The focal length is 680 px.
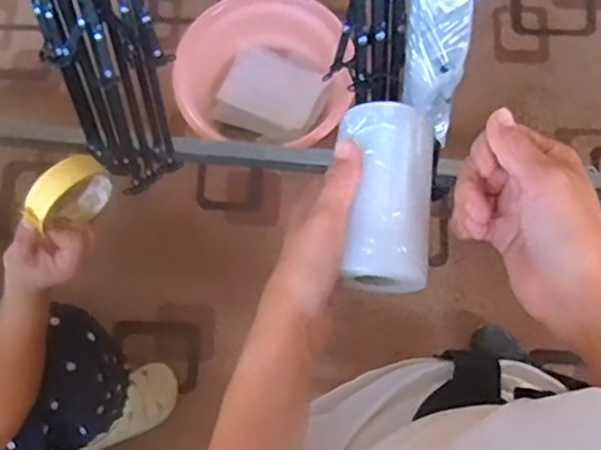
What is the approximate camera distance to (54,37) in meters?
0.68

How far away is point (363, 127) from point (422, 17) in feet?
0.79

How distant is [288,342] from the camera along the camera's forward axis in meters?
0.36

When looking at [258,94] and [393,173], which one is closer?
[393,173]

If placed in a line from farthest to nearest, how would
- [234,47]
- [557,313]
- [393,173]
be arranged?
[234,47] → [393,173] → [557,313]

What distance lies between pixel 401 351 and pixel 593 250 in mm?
1031

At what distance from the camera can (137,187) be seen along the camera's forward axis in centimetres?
77.1

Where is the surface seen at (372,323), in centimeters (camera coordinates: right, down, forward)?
(14.0, 19.9, 135.1)

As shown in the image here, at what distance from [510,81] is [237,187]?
2.117 feet

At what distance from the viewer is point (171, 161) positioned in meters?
0.79

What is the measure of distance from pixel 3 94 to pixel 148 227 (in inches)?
18.30

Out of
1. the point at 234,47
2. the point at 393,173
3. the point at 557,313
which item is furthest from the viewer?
the point at 234,47

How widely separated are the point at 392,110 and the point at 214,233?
1000 millimetres

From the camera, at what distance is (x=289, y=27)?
1.43 meters

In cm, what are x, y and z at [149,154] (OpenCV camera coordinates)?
(-17.6, -8.0, 77.5)

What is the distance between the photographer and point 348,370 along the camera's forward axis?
1.31 metres

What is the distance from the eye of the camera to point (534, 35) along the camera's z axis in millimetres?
1529

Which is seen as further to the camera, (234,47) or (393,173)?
(234,47)

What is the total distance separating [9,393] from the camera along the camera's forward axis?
755 millimetres

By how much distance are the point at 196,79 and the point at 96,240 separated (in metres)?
0.41

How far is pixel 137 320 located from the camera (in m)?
1.34

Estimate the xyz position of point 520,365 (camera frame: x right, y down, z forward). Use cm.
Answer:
(13.6, 8.8, 42.7)
